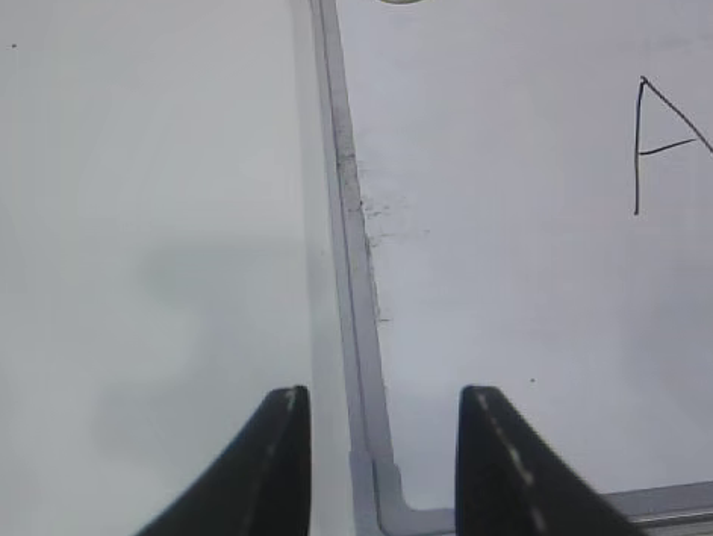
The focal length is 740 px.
greater camera distance (pixel (82, 29), pixel (686, 200)): pixel (82, 29)
real distance pixel (24, 386) to pixel (697, 126): 37.6 cm
pixel (364, 389) distance from lens: 33.5 cm
distance camera to pixel (697, 126): 41.6 cm
pixel (477, 418) z-depth: 10.4 cm
pixel (24, 386) depth (from camera): 35.1 cm
measured depth of pixel (577, 162): 40.7 cm
